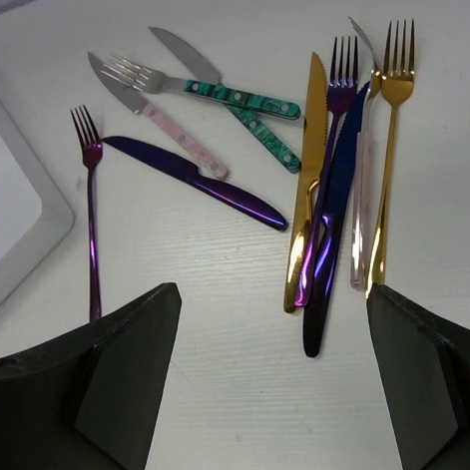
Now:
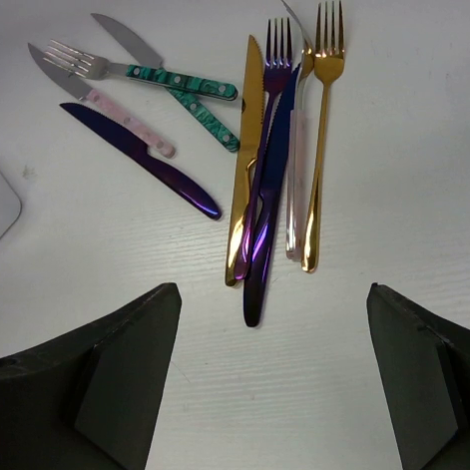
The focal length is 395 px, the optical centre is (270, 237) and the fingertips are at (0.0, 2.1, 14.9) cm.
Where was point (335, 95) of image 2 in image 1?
[404, 118]
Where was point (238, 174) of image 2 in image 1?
[300, 196]
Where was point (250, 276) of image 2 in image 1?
[311, 304]
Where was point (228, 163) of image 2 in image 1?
[290, 181]
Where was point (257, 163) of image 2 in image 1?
[320, 186]
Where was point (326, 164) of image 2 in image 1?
[393, 189]
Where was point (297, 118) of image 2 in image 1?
[364, 141]
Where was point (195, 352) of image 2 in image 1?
[249, 379]
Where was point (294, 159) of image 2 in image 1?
[361, 183]
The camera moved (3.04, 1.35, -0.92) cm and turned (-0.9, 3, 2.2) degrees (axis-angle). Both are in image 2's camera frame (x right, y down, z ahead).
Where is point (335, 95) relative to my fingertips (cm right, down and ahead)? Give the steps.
Match in image 1: (404, 118)
Lens distortion: small
Corrected for the turn = (404, 118) rotated by (0.9, -3, -2.2) degrees = (377, 109)
Disparity in x = 377 - 335 = 42 px
Pixels from centre = 377 - 270 = 107 px
Depth = (focal length · move right - pixels from centre · move ahead) / disparity = (395 · 3.04 - 107 · (-0.92)) / 42 = (1200.8 - (-98.44)) / 42 = 1299.24 / 42 = 30.9 cm
Right of the camera = (x - centre x) · depth / focal length = (335 - 270) · 30.9 / 395 = 5.1 cm
Down from the camera = (y - centre y) · depth / focal length = (95 - 237) · 30.9 / 395 = -11.1 cm
Offset = (right, down, depth) - fingertips = (5.1, -11.1, 30.9) - (0.0, 2.1, 14.9) = (5.1, -13.2, 16.0) cm
If I closed now, would that point be between the fingertips? no
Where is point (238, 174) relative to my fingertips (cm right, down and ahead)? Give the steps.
Match in image 1: (300, 196)
Lens distortion: small
Corrected for the turn = (300, 196) rotated by (0.9, -3, -2.2) degrees = (278, 189)
Disparity in x = 278 - 238 = 40 px
Pixels from centre = 278 - 270 = 8 px
Depth = (focal length · move right - pixels from centre · move ahead) / disparity = (395 · 3.04 - 8 · (-0.92)) / 40 = (1200.8 - (-7.36)) / 40 = 1208.16 / 40 = 30.2 cm
Right of the camera = (x - centre x) · depth / focal length = (238 - 270) · 30.2 / 395 = -2.4 cm
Down from the camera = (y - centre y) · depth / focal length = (174 - 237) · 30.2 / 395 = -4.8 cm
Offset = (right, down, depth) - fingertips = (-2.4, -4.8, 30.2) - (0.0, 2.1, 14.9) = (-2.4, -6.9, 15.3) cm
If I closed now, would that point be between the fingertips? no
